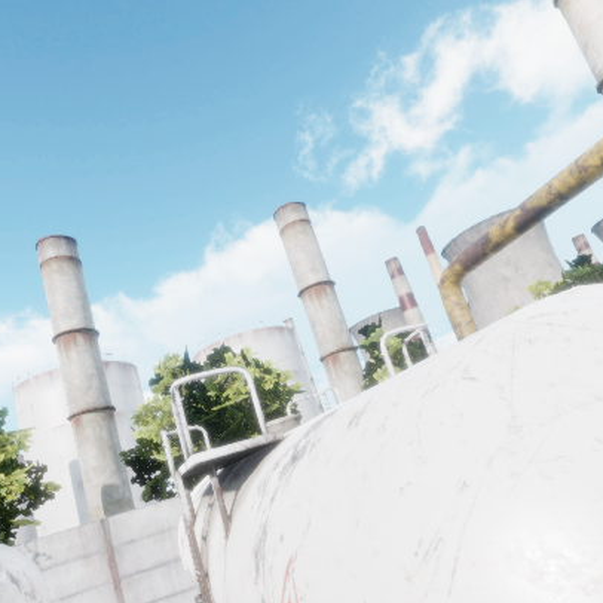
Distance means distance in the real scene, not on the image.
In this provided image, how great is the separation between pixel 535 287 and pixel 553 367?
96.5 feet

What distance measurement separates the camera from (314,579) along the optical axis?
2.17 meters

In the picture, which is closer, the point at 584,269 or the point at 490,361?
the point at 490,361

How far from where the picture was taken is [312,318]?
238ft

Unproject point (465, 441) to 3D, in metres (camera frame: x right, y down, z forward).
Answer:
(0.58, 0.51, 1.71)

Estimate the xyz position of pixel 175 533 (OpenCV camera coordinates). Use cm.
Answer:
(-408, 756, 1428)

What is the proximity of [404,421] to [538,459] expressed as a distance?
24.5 inches

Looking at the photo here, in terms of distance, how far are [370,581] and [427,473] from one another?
18.2 inches

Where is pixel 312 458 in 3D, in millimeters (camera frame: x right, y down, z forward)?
(64, 1040, 3023)

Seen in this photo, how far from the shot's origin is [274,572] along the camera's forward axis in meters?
2.78

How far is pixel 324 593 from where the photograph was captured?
2021mm

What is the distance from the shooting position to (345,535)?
201 cm

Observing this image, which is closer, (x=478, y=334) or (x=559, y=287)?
(x=478, y=334)

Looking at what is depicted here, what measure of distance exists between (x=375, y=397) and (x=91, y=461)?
60514 millimetres

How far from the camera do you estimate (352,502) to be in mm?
2076

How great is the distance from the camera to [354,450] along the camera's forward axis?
2401mm

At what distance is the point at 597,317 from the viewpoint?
6.56ft

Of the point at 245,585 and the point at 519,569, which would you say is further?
the point at 245,585

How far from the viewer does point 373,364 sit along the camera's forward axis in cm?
2183

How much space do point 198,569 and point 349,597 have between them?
4473mm

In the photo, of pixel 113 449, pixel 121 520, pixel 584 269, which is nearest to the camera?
pixel 121 520

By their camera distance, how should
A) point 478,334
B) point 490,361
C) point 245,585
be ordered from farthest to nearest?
1. point 245,585
2. point 478,334
3. point 490,361

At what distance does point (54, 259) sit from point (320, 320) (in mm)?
38177
